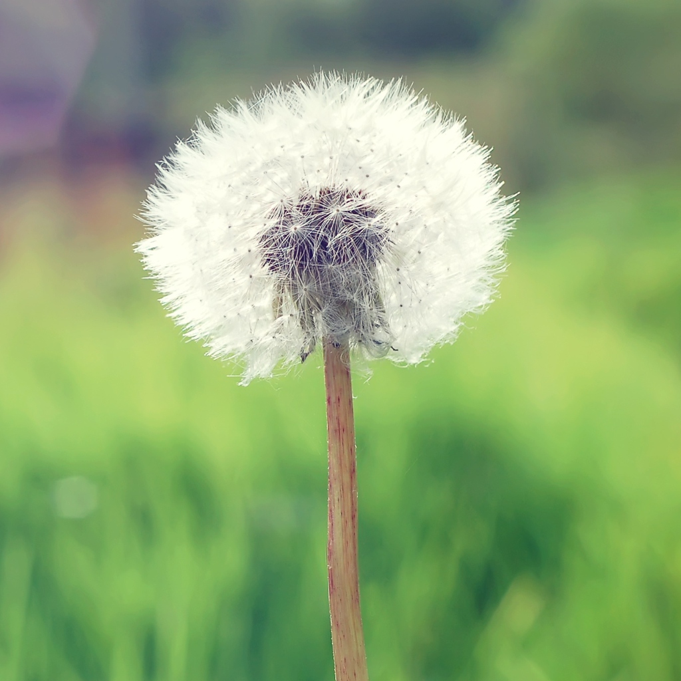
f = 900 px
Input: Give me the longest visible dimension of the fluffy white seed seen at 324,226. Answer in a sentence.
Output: Taking its longest dimension, the fluffy white seed seen at 324,226 measures about 0.046 m.
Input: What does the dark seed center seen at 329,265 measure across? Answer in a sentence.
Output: The real-world width of the dark seed center seen at 329,265 is close to 0.013 m.
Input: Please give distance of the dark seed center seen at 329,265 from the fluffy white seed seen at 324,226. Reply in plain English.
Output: Straight-line distance, the dark seed center seen at 329,265 to the fluffy white seed seen at 324,226: 0.004 m.
